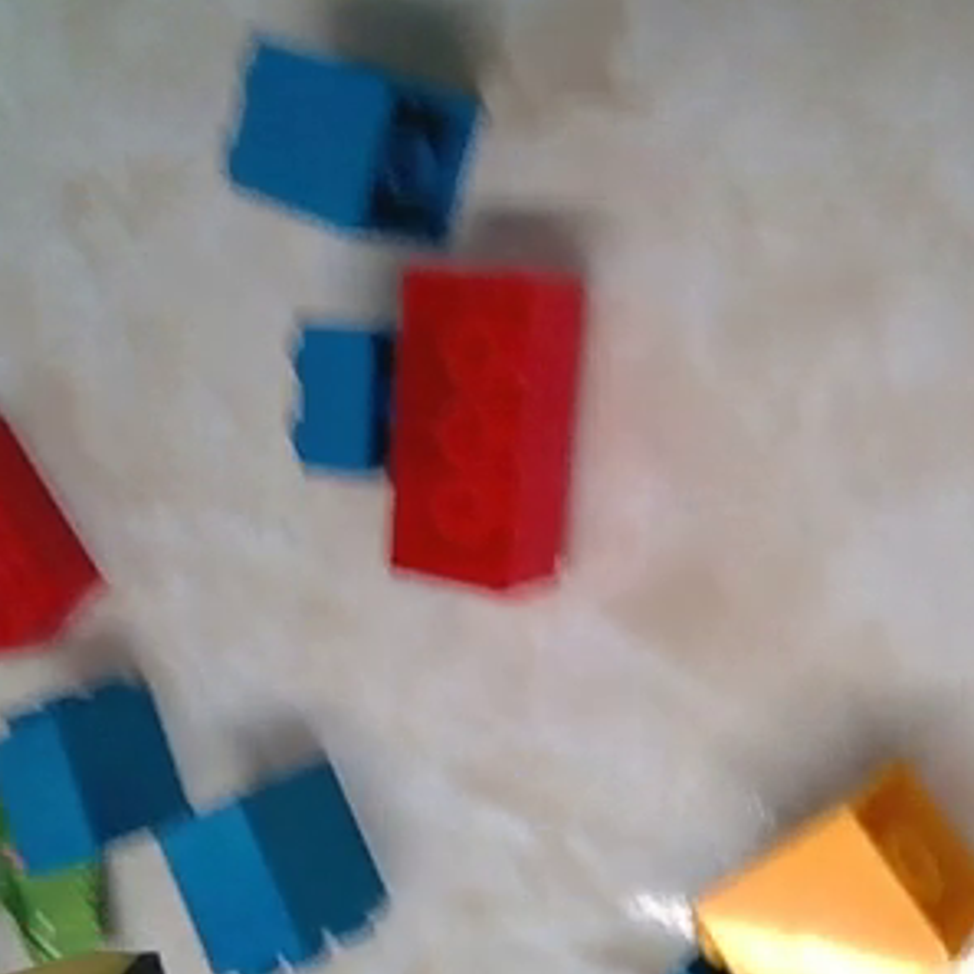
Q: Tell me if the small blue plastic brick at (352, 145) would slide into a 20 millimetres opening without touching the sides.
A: no
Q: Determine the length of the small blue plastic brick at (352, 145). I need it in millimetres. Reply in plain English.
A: 46 millimetres or so.
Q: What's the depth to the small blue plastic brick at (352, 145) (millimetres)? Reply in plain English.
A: Around 254 millimetres.
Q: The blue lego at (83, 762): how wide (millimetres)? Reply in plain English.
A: About 43 millimetres, judging by the image.
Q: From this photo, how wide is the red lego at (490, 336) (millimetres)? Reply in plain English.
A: I'd say 36 millimetres.
